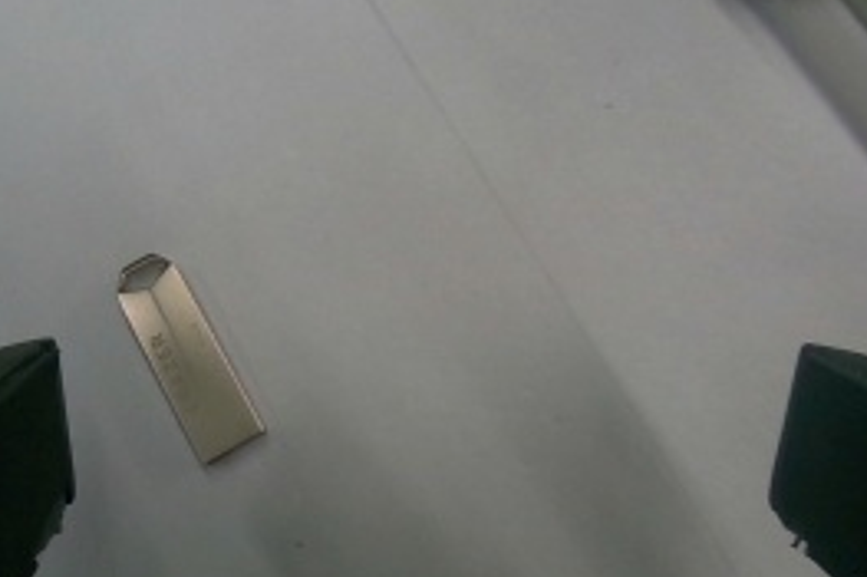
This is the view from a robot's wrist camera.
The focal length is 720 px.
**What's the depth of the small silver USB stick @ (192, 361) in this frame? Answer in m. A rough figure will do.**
It's 0.13 metres away.

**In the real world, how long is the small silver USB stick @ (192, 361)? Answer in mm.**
I'd put the small silver USB stick @ (192, 361) at 39 millimetres.

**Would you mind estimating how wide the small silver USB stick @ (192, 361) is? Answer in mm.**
13 millimetres wide.

